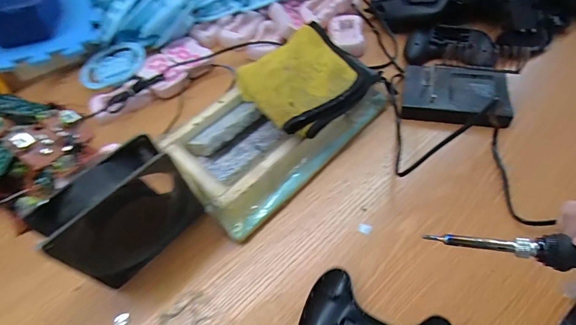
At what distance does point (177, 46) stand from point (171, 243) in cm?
33.8

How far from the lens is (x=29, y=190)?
1.331ft

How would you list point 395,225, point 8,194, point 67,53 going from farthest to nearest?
point 67,53
point 8,194
point 395,225

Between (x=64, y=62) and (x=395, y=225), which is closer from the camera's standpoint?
(x=395, y=225)

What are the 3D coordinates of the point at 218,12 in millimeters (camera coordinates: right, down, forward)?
(-124, -265, 598)

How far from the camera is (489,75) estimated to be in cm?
44.0

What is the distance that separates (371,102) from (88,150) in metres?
0.375

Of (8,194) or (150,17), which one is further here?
(150,17)

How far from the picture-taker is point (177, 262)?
35.9 cm

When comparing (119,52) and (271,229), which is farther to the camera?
(119,52)

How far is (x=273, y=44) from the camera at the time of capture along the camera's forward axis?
53.0cm

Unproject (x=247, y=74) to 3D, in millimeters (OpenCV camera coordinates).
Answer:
(-49, -108, 411)

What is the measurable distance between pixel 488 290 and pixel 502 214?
0.085 meters

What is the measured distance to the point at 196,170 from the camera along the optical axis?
37.7cm

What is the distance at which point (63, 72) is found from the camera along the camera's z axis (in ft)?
1.913

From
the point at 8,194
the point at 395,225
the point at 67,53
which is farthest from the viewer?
the point at 67,53

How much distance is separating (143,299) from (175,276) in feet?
0.118

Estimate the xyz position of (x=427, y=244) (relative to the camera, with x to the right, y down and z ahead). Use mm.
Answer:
(143, 84, 345)

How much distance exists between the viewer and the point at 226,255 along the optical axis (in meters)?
0.353

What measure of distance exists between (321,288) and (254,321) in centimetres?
6.9

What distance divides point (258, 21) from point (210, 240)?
397 millimetres

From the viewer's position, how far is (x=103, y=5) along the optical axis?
1.937ft

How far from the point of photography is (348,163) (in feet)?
1.357
